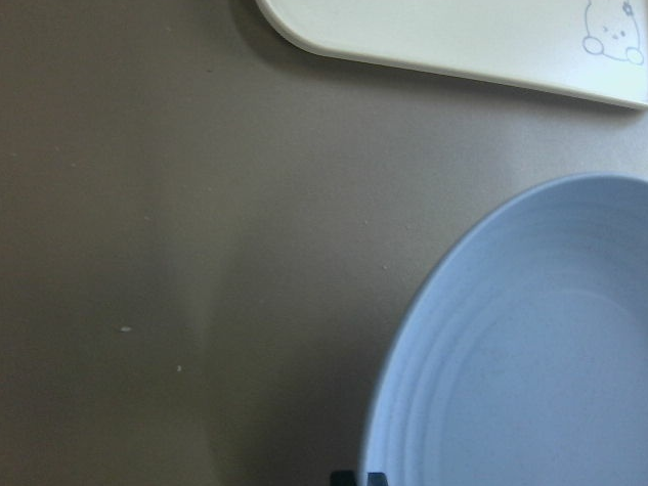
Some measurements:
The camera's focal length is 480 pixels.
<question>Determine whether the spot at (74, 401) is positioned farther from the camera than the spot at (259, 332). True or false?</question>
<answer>False.</answer>
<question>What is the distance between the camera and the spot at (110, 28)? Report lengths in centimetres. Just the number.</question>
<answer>18.7</answer>
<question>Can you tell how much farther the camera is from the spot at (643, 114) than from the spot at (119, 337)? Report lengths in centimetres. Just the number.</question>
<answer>14.0</answer>
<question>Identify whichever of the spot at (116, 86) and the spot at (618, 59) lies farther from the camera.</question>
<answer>spot at (618, 59)</answer>
